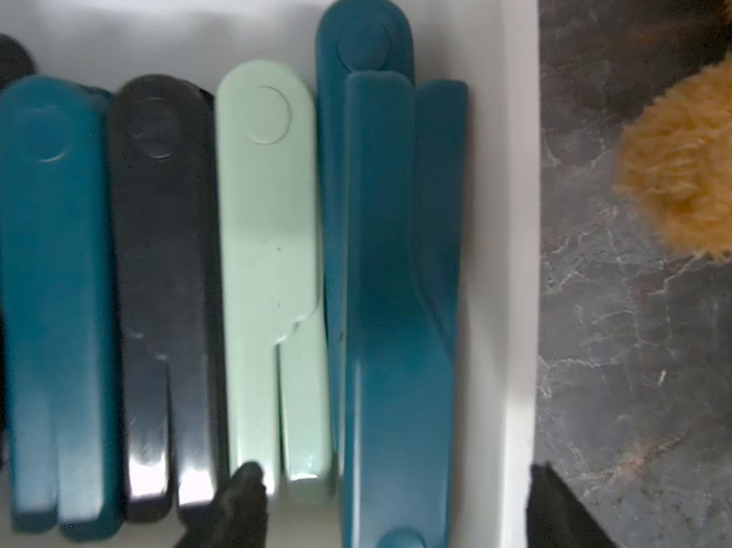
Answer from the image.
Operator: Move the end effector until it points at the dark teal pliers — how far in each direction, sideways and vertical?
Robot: left 0.1 in, up 0.6 in
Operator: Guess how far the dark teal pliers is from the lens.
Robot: about 4.8 in
